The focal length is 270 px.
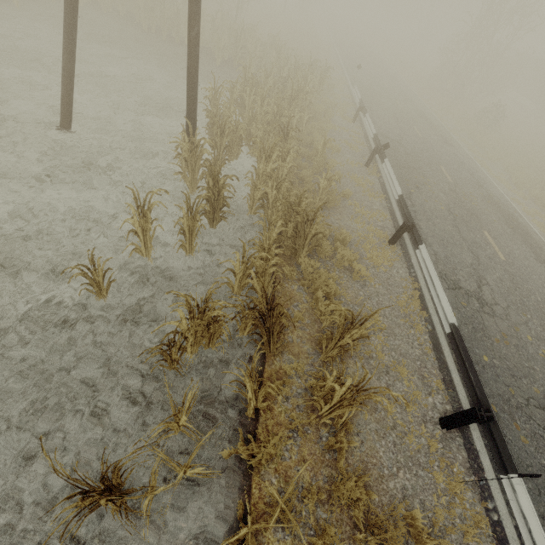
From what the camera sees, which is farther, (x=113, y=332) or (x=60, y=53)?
(x=60, y=53)

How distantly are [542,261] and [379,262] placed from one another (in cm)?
734

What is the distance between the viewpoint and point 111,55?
12680 mm

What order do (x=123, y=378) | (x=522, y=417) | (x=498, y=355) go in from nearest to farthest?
(x=123, y=378) < (x=522, y=417) < (x=498, y=355)

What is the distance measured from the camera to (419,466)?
4.52m

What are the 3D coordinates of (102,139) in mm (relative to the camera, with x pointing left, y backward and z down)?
(5314, -8523, -4168)

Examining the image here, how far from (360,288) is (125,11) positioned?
23.6 m

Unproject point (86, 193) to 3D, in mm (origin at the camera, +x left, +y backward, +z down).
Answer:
(4700, -6883, -1990)

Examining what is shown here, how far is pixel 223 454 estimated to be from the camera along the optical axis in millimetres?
4016

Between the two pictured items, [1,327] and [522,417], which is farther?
[522,417]

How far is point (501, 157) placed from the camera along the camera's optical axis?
61.3 feet

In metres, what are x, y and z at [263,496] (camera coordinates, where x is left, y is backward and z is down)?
(0.13, -3.85, 3.16)

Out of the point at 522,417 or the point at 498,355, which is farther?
the point at 498,355

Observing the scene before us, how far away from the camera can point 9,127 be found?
773cm

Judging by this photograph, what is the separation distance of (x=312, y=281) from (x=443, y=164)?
40.1ft

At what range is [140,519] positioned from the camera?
3.51 m

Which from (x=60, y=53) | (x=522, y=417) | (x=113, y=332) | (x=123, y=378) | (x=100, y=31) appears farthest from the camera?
(x=100, y=31)

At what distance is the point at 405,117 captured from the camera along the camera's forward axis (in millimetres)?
17922

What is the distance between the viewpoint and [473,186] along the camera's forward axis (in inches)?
515

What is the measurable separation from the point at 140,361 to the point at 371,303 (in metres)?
5.12

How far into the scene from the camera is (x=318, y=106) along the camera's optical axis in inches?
527
